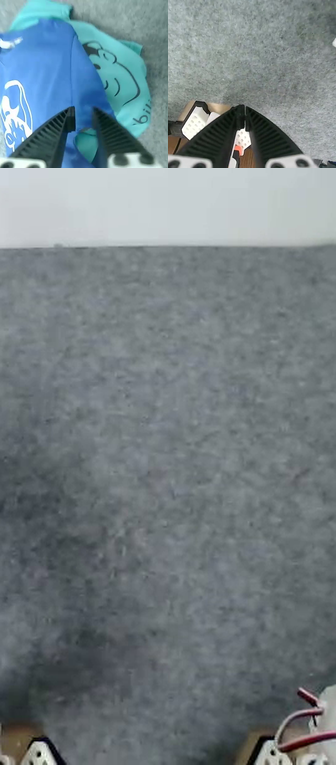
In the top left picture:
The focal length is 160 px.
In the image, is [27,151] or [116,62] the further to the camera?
[116,62]

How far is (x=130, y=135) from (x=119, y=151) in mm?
16

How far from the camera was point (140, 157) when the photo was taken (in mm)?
75

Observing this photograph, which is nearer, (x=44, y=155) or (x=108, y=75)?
(x=44, y=155)

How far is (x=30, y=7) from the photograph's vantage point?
0.868ft

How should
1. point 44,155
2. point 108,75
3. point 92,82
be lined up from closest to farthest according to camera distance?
point 44,155, point 92,82, point 108,75

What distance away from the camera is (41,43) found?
0.638 ft

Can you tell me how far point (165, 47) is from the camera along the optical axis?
0.761ft

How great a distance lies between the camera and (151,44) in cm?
23.6

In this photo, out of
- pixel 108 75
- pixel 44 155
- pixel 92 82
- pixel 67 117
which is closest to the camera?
pixel 44 155

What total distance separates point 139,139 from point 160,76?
0.326ft

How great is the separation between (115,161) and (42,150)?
3.8 centimetres

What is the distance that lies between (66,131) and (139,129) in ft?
0.347

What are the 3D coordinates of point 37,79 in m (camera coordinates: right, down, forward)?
(-0.054, -0.005, 0.184)

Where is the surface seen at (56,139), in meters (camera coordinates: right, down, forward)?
(-0.016, 0.032, 0.092)

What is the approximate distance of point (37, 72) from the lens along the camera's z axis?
18.6cm

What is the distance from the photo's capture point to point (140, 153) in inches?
3.14

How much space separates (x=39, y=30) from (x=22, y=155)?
6.56 inches

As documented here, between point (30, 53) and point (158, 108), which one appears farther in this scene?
point (158, 108)

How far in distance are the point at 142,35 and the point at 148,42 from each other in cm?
1.4

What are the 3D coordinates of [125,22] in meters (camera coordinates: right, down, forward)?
(0.064, -0.096, 0.246)

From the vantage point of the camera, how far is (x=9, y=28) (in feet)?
0.973

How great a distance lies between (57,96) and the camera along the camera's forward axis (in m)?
0.167
